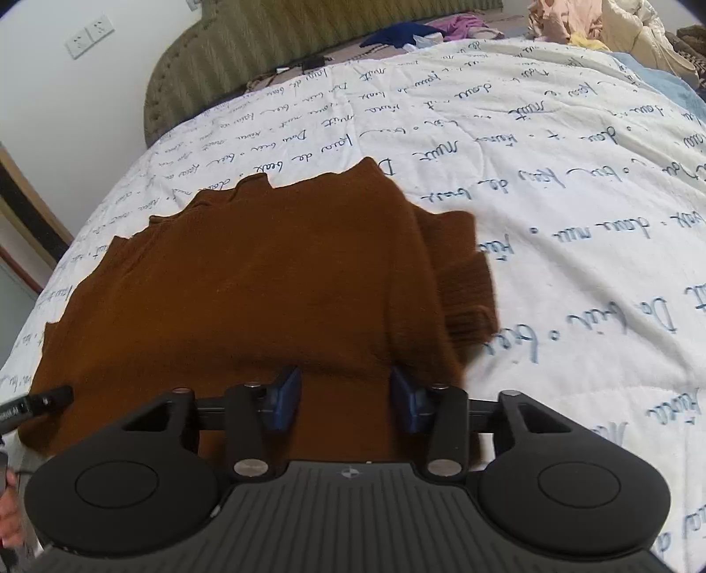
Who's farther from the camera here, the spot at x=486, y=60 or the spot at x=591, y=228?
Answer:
the spot at x=486, y=60
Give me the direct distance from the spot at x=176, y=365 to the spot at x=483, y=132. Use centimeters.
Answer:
33 cm
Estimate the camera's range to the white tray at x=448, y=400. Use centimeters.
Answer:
not in frame
